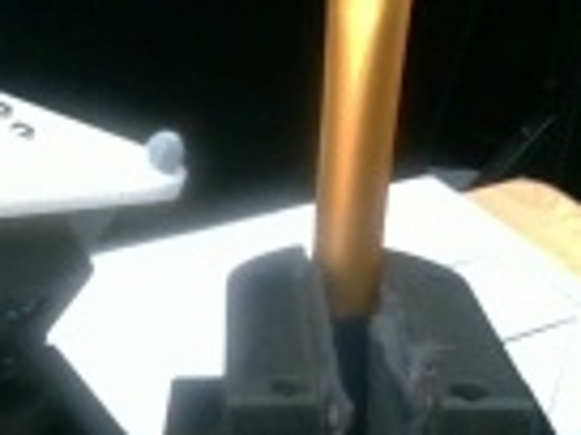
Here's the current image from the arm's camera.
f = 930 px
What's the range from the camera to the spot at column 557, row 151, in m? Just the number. 1.663
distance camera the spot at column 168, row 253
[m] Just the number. 0.559
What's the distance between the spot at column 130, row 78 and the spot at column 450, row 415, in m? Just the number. 1.287
